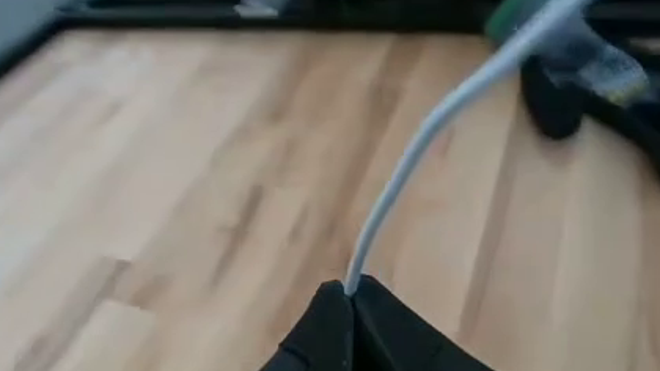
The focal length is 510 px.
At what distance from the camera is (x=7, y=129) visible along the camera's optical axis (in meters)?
0.511

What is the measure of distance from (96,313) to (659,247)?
34.1 centimetres

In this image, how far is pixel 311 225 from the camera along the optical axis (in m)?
0.347

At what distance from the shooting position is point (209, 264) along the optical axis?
0.334 meters

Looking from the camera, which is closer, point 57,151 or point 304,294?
point 304,294

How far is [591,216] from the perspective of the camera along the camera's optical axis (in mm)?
319

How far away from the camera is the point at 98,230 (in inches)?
14.81

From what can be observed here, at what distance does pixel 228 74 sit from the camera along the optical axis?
1.688 feet

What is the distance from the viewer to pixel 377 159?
38.7 centimetres

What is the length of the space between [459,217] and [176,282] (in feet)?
0.621

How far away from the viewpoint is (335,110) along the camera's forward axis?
0.442 metres

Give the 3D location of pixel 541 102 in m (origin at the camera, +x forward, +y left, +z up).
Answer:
(0.387, -0.154, 0.060)

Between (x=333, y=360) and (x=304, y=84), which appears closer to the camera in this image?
(x=333, y=360)

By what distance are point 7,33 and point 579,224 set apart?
3.177 m

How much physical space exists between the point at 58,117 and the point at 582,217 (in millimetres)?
484

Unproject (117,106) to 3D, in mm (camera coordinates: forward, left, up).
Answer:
(506, 216, 80)

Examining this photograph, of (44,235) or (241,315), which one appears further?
(44,235)

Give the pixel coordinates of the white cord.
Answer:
(406, 164)
